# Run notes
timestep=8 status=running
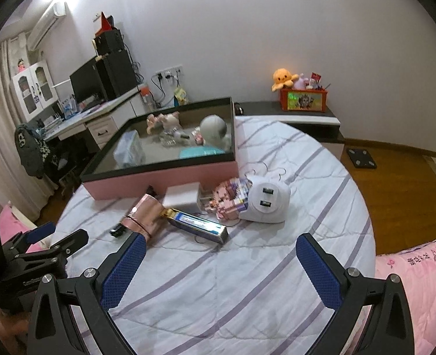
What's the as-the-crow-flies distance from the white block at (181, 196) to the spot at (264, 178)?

About 10.8 cm.

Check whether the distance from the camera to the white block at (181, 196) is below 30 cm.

Yes.

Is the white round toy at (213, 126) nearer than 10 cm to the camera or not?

No.

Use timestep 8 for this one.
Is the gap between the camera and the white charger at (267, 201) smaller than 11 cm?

No.

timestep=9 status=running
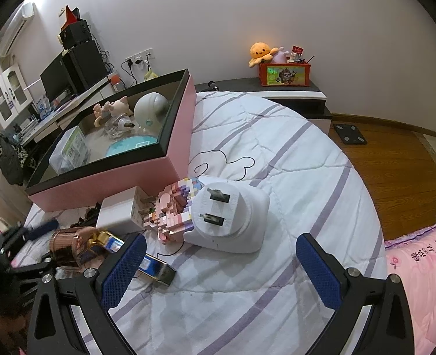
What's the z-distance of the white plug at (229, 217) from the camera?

About 9.5 cm.

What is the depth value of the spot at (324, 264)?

About 6.9 cm.

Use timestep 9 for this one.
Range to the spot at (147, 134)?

About 18.5 cm.

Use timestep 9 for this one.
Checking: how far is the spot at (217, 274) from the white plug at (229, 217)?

About 5.0 cm.

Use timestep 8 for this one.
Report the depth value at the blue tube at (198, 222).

About 19.7 cm.

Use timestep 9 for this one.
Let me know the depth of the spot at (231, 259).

About 11.9 cm.

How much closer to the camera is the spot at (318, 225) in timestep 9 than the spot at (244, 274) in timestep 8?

3.8 cm.

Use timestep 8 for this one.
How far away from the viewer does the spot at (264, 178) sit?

About 20.2 cm.

